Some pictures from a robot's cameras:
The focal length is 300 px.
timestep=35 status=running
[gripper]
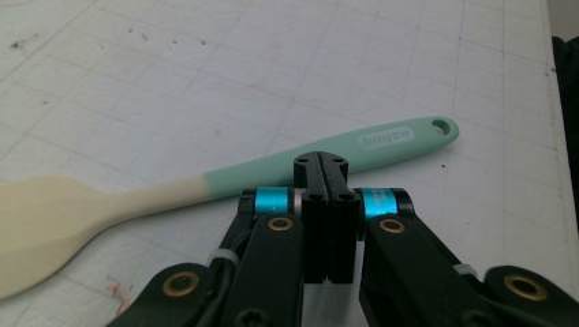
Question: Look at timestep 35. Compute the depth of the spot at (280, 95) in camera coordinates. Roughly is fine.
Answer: ~14 cm

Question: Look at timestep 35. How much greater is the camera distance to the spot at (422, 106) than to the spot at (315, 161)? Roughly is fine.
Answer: ~5 cm

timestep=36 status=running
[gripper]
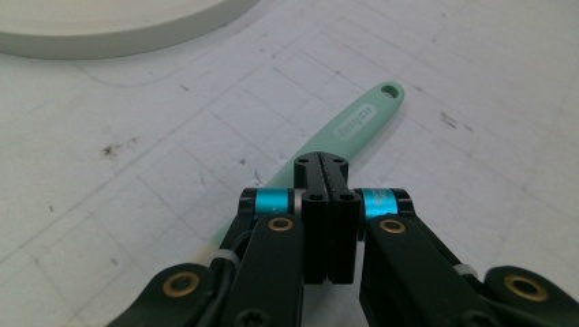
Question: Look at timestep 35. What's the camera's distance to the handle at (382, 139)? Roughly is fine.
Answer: ~12 cm

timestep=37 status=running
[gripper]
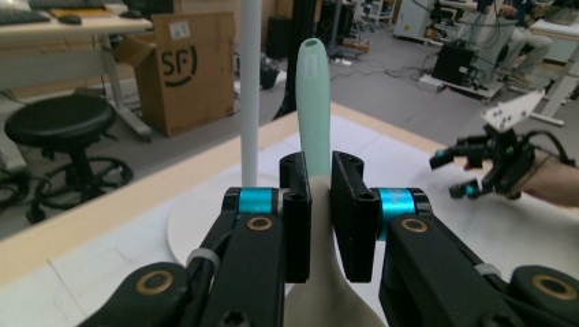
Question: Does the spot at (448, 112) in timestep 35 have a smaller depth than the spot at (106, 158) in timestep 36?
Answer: No

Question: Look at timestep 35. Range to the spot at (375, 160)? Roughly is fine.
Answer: ~12 cm

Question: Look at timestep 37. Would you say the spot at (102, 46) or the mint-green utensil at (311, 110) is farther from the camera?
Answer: The spot at (102, 46)

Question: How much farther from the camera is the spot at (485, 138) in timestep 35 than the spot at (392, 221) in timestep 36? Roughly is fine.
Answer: 6 cm

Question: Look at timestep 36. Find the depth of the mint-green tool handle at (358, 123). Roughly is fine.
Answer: ~12 cm

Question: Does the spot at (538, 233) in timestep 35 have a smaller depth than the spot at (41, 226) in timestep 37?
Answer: Yes

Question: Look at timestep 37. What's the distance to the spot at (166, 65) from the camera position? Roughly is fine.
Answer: ~154 cm

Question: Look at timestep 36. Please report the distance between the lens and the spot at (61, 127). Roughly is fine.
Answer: ~12 cm

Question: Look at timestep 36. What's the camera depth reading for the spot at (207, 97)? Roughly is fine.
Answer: ~13 cm

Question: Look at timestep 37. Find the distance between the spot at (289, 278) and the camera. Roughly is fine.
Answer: ~8 cm

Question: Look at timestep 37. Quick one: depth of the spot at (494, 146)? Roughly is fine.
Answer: ~44 cm

